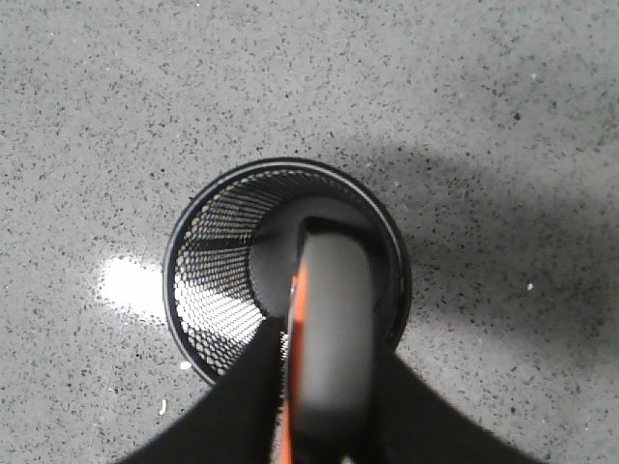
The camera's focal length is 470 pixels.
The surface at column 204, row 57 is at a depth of 278 mm.
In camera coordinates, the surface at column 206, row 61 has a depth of 278 mm.
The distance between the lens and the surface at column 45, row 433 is 280 mm.
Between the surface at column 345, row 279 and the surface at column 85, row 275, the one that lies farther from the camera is the surface at column 85, row 275.
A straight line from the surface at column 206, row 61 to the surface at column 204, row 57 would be 3 mm long.
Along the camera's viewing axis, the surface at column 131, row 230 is 280 mm out.
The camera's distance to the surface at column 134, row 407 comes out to 274 mm.
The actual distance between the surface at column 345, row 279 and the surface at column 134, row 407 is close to 242 mm.
